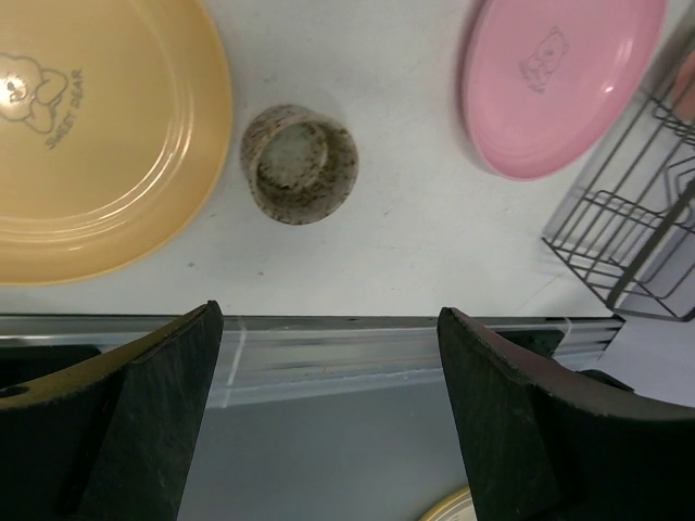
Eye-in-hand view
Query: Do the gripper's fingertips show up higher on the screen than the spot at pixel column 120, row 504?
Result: yes
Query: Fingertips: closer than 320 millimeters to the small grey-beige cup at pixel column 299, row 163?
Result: yes
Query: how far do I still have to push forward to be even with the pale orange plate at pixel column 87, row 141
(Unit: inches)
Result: roughly 4.6 inches
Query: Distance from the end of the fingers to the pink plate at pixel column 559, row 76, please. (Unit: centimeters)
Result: roughly 34.1 centimeters
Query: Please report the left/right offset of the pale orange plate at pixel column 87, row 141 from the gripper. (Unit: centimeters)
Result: left by 13.8 centimeters
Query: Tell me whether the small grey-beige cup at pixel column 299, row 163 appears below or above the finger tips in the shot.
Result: above
